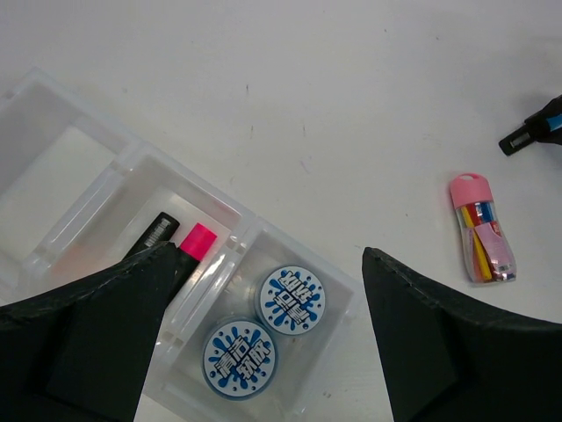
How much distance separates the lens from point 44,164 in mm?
356

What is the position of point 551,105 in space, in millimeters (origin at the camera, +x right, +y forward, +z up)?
(332, 419, 133)

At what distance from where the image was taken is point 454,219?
1.412ft

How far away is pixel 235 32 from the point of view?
1.451ft

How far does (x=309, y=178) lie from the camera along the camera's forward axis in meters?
0.409

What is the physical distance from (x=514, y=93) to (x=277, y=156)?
0.373 metres

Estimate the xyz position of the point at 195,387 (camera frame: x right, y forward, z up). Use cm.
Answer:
(-7.9, 31.4, -15.9)

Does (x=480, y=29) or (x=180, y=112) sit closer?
(x=180, y=112)

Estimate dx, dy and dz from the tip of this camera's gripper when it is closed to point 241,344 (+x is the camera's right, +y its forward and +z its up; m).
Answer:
(-0.026, 0.134, -0.090)

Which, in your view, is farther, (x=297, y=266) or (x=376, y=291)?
(x=297, y=266)

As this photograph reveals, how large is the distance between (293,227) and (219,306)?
0.386ft

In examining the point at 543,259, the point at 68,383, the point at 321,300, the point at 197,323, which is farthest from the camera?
the point at 543,259

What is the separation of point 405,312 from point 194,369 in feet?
0.953

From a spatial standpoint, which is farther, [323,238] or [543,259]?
[543,259]

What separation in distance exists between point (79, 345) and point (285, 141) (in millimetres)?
359

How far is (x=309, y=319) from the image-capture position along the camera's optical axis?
299 mm

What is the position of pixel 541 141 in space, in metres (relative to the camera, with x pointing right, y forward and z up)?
(0.353, 0.462, 0.099)

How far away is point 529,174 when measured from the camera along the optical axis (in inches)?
18.42

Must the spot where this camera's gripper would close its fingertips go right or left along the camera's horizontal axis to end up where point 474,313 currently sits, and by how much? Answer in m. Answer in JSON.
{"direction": "right", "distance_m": 0.049}

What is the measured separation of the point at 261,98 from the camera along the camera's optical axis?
42.5 cm

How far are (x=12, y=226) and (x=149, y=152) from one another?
166 millimetres

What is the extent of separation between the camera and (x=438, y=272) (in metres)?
0.409

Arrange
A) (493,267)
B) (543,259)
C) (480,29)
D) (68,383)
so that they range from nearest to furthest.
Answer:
(68,383), (493,267), (543,259), (480,29)

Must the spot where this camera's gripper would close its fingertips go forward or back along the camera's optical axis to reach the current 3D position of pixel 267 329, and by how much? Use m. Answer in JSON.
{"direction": "forward", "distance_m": 0.142}

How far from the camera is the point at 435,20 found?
0.509 meters

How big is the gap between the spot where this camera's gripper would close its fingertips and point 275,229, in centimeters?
15.8

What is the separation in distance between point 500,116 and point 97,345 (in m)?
0.561
